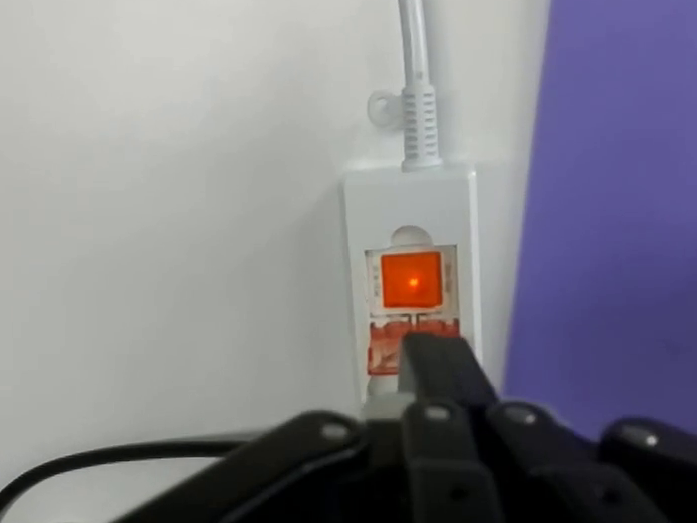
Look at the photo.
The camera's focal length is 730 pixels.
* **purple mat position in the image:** (693,207)
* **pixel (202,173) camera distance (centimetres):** 30.6
